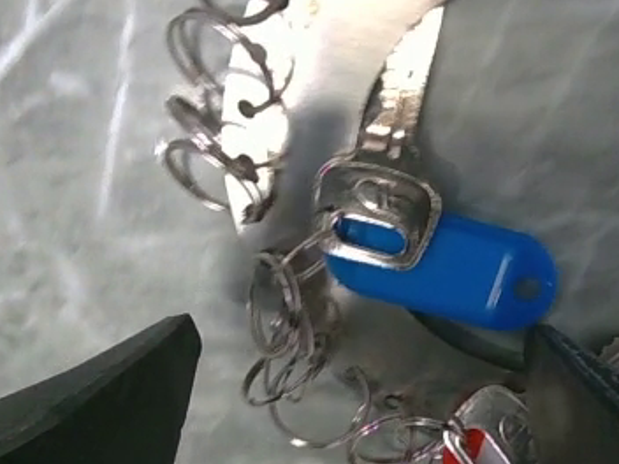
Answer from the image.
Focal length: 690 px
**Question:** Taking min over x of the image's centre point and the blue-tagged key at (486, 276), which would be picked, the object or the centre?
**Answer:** The centre.

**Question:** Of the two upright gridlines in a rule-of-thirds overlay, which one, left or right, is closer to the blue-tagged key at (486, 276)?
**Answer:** Right.

